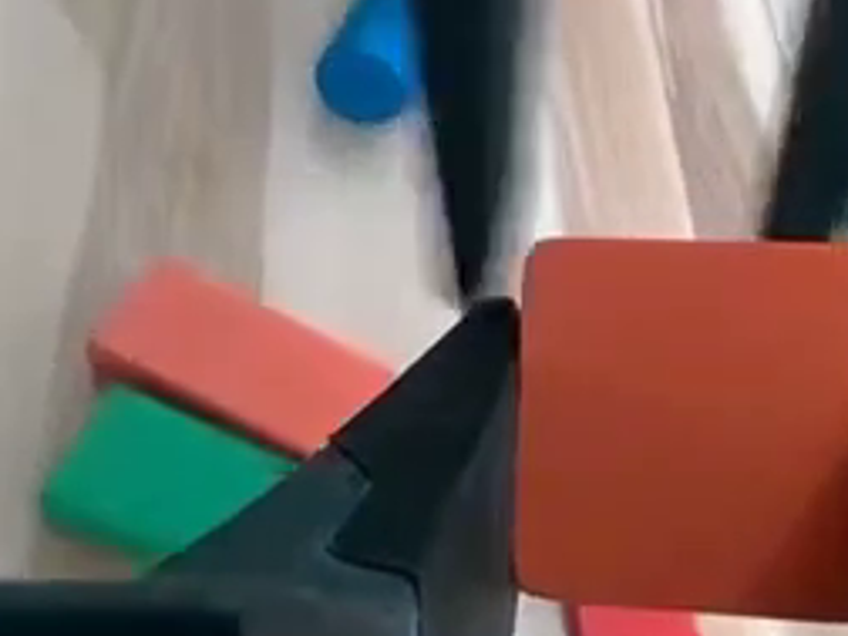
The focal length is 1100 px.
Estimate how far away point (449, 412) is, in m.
0.081
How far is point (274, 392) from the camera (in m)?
0.258
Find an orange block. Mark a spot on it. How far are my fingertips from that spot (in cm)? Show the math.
Where the fingertips would meet: at (686, 351), depth: about 10.9 cm
Orange block: at (701, 341), depth: about 9.1 cm
Ahead = object depth - fingertip depth = 9.1 - 10.9 = -1.8 cm
Right of the fingertips: about 0.0 cm
Down from the fingertips: about -0.4 cm
Distance = sqrt(ahead^2 + right^2 + down^2) = sqrt((-1.8)^2 + 0.0^2 + (-0.4)^2) = 1.8 cm
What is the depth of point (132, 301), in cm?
26.1
